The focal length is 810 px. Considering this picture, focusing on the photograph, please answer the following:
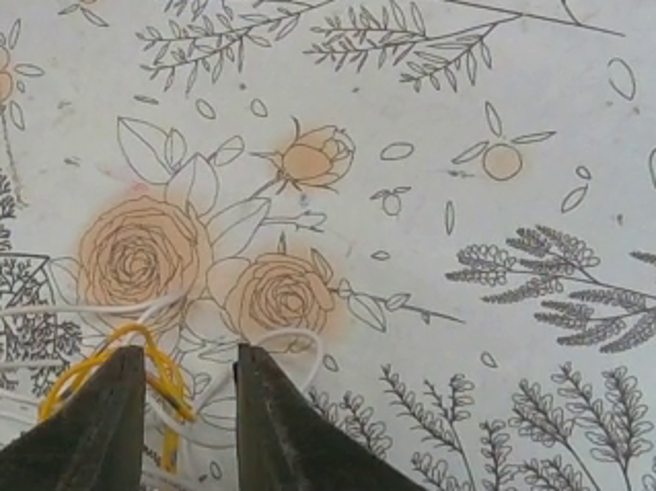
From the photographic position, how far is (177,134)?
0.23 meters

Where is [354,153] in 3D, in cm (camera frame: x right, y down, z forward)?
(0.6, -2.4, 21.5)

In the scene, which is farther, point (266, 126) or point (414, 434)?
point (266, 126)

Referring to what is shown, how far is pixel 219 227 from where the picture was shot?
0.714ft

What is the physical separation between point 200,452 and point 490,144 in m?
0.11

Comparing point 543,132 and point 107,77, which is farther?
point 107,77

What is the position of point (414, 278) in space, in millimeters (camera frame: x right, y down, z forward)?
(21, 8, 206)

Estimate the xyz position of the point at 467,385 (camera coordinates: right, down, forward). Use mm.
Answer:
(32, 33, 198)

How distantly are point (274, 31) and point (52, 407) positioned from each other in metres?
0.12

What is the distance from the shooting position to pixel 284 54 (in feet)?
0.74

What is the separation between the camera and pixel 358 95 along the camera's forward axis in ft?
0.72

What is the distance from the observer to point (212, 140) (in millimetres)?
223

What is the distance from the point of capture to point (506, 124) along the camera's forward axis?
210mm

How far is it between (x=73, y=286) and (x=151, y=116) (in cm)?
5.4

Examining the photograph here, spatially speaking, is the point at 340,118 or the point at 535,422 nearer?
the point at 535,422

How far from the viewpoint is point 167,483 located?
20.5 centimetres

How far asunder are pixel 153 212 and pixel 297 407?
0.12 metres

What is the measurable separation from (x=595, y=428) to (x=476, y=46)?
98 millimetres

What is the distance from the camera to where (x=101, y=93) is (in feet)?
0.76

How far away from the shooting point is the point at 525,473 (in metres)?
0.19

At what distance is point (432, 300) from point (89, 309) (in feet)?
0.30
